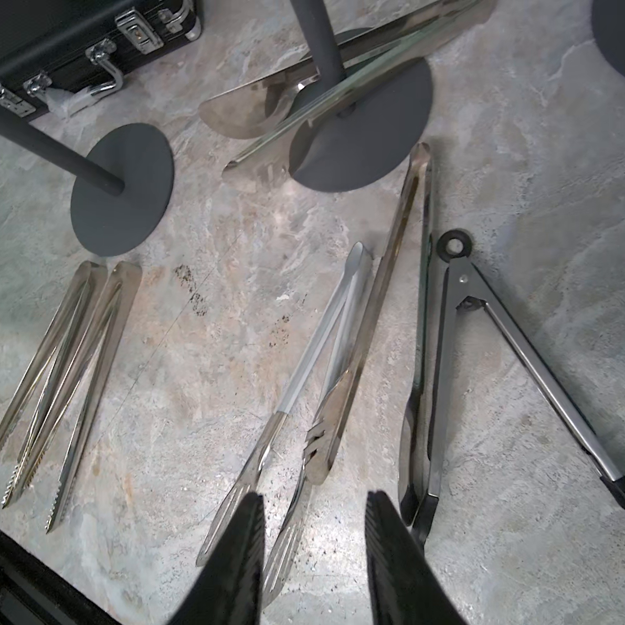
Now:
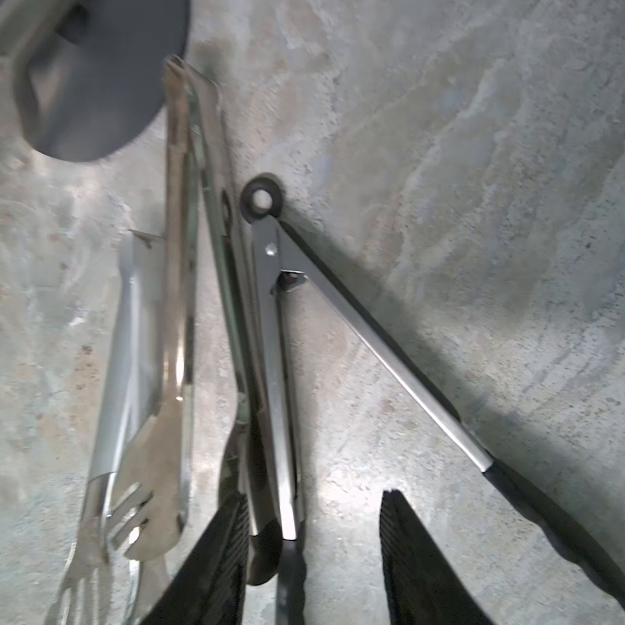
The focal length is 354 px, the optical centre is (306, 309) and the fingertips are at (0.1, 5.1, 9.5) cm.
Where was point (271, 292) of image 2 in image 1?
[456, 309]
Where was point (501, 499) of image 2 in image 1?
[618, 521]
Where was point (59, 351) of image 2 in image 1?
[262, 315]
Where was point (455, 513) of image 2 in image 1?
[571, 524]
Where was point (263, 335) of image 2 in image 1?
[437, 339]
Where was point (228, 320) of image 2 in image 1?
[416, 322]
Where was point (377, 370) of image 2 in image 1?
[523, 390]
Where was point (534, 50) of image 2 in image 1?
out of view
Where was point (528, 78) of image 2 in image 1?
out of view
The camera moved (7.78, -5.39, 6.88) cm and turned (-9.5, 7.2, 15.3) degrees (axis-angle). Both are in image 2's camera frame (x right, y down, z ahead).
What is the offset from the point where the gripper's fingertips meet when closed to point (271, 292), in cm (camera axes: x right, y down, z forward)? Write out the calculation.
Match in image 1: (456, 309)
Lens distortion: small
Without the rotation = (456, 309) rotated by (9.5, -7.2, -15.3) degrees = (396, 218)
Parallax in x = 396 - 271 = 125 px
Pixels from centre = 396 - 306 = 90 px
Depth = (focal length * move right - pixels from centre * move ahead) / parallax = (354 * 7.78 - 90 * 6.88) / 125 = (2754.12 - 619.2) / 125 = 2134.92 / 125 = 17.1 cm
Right of the camera = (x - centre x) * depth / focal length = (271 - 306) * 17.1 / 354 = -1.7 cm
Down from the camera = (y - centre y) * depth / focal length = (292 - 309) * 17.1 / 354 = -0.8 cm
Offset = (right, down, depth) - fingertips = (-1.7, -0.8, 17.1) - (0.1, 5.1, 9.5) = (-1.8, -5.9, 7.6) cm
Between the fingers? no
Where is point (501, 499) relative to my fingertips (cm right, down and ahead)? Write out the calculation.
Match in image 1: (618, 521)
Lens distortion: small
Without the rotation = (618, 521) rotated by (9.5, -7.2, -15.3) degrees = (562, 364)
Parallax in y = 364 - 499 = -135 px
Pixels from centre = 364 - 309 = 55 px
Depth = (focal length * move down - pixels from centre * move ahead) / parallax = (354 * (-5.39) - 55 * 6.88) / (-135) = (-1908.06 - 378.4) / (-135) = -2286.46 / (-135) = 16.9 cm
Right of the camera ≈ 9.3 cm
Down from the camera ≈ 8.4 cm
Offset = (right, down, depth) - fingertips = (9.3, 8.4, 16.9) - (0.1, 5.1, 9.5) = (9.2, 3.3, 7.4) cm
Between the fingers? no
